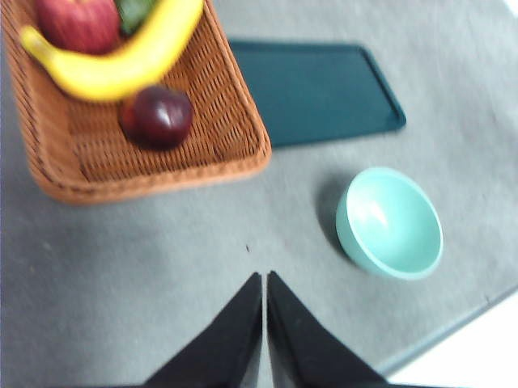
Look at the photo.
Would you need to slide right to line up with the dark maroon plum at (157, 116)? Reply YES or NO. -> NO
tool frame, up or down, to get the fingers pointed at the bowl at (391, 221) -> down
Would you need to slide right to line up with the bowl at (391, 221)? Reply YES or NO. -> YES
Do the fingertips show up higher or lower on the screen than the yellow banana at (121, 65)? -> lower
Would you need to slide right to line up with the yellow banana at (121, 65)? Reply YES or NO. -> NO
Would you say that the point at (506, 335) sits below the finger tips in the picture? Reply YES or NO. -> YES
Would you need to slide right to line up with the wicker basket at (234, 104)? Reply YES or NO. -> NO
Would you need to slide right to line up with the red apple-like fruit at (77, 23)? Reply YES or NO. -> NO
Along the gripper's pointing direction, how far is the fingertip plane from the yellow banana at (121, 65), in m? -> 0.251
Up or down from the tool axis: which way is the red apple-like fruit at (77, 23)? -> up
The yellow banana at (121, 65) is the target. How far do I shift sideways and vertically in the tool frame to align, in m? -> left: 0.131, up: 0.063
